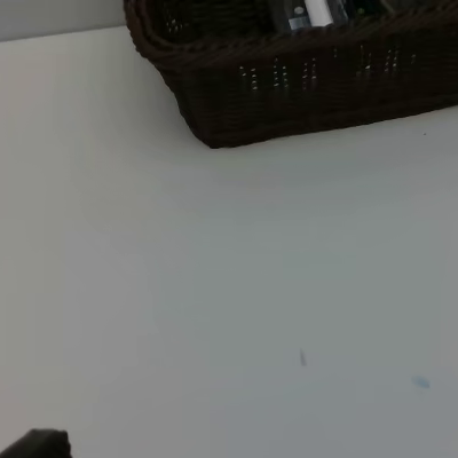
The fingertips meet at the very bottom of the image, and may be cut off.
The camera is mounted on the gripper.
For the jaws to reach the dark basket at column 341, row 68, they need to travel 3.6 centimetres right, 2.0 centimetres up and 40.8 centimetres forward.
